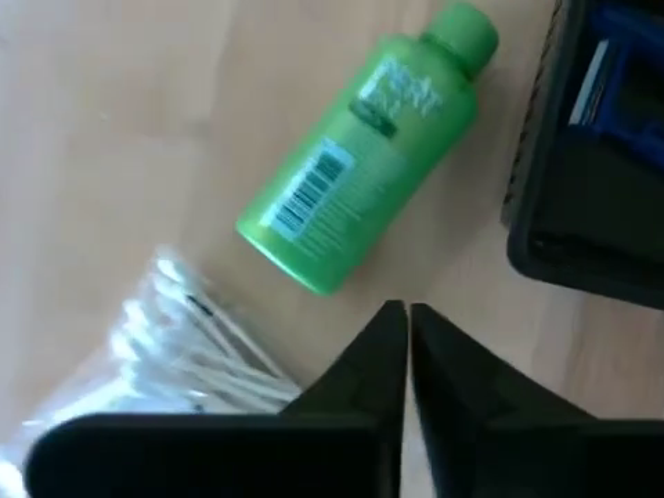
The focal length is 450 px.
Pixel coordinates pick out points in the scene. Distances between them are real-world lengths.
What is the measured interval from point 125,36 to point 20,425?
0.141 metres

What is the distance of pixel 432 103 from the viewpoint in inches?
5.12

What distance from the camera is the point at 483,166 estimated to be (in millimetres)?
154

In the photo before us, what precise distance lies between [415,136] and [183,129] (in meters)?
0.081

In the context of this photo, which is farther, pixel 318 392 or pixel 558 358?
pixel 558 358

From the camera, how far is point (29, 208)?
6.36 inches

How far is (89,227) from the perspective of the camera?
6.34 inches

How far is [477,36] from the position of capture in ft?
0.427

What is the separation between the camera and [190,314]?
0.149 metres

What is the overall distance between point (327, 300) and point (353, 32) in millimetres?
93

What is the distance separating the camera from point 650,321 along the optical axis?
0.155m

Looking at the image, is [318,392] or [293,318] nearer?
[318,392]

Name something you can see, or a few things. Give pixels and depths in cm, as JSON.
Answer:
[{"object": "green bottle", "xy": [364, 152], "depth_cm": 13.1}]

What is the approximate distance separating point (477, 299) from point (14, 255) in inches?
6.40

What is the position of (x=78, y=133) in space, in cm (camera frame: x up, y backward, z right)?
(3.9, -16.0, -8.6)

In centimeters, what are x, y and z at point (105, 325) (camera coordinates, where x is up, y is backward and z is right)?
(-2.7, -16.3, -7.9)

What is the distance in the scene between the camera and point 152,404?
0.460 ft
